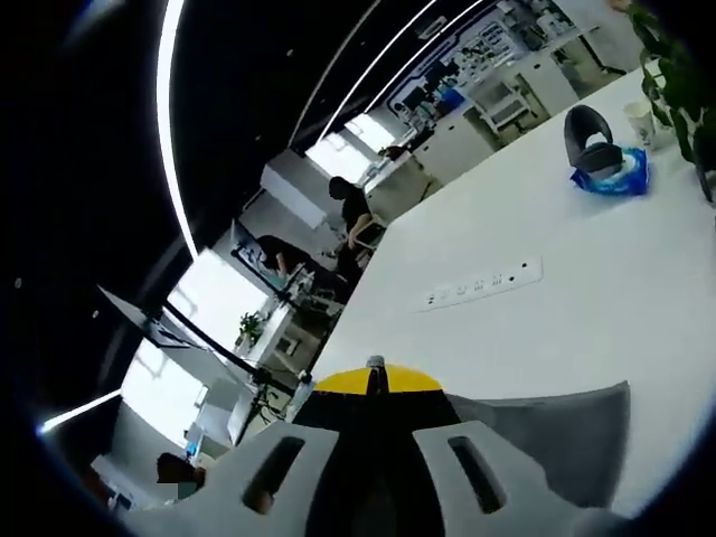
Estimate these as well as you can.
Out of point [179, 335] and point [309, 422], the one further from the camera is point [179, 335].
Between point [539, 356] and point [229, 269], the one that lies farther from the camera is point [229, 269].
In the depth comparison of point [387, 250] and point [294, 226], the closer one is point [387, 250].
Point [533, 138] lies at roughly 56 cm from the camera.
